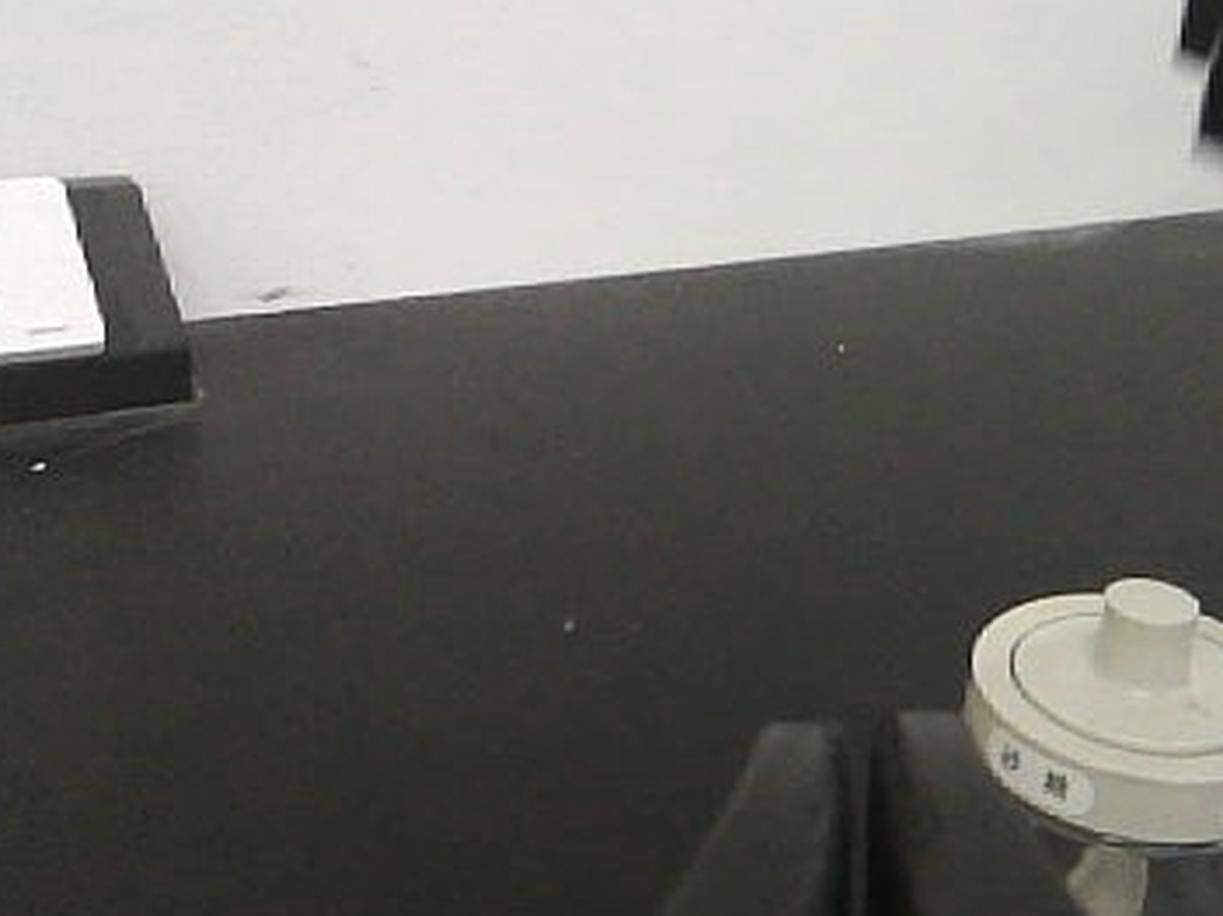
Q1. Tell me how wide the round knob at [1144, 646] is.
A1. 0.021 metres

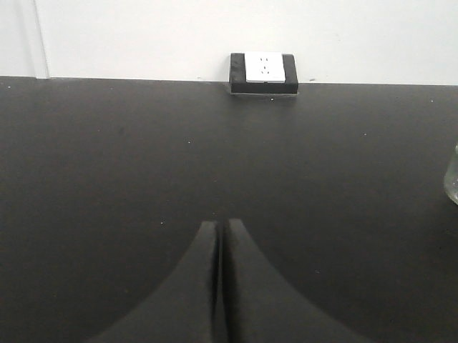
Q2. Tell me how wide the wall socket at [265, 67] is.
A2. 0.085 metres

